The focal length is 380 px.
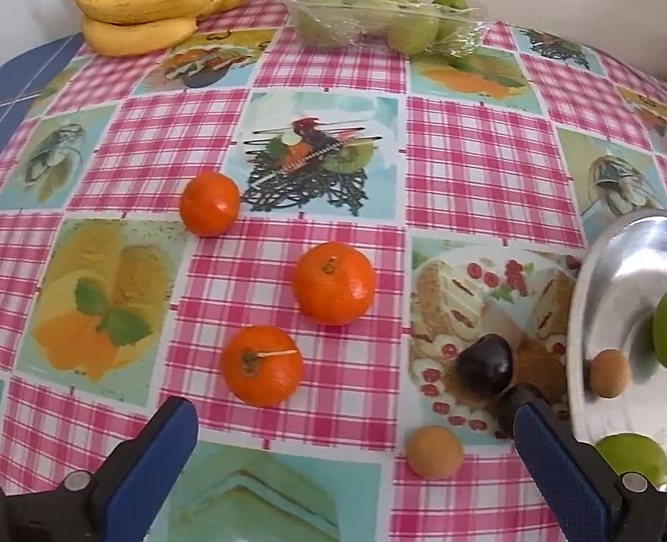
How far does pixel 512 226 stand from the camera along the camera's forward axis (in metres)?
0.221

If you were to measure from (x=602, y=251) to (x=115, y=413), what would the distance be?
28.3 centimetres

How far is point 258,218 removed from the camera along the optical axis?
226 millimetres

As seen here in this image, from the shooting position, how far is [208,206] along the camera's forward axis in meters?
0.199

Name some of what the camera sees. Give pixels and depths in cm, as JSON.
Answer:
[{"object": "checked desk", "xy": [469, 162], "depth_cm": 24.4}, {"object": "checked tablecloth", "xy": [285, 117], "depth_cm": 26.6}]

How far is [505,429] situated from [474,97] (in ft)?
0.821

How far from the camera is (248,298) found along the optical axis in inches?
8.02

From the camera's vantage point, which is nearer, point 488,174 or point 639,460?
point 639,460

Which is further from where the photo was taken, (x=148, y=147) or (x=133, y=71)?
(x=133, y=71)

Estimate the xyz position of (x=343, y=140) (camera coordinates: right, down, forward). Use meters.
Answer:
(0.006, -0.091, 0.254)

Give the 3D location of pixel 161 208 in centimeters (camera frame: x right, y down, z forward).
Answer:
(-11.4, -4.2, 23.3)

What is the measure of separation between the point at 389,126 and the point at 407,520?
24.8 cm

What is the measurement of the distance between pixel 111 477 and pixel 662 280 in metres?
0.317

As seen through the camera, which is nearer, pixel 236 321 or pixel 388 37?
pixel 236 321

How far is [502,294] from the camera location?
7.88 inches

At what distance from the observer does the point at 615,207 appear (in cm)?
22.8

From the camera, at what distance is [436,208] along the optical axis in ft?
0.745

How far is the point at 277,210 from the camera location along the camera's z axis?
229 millimetres
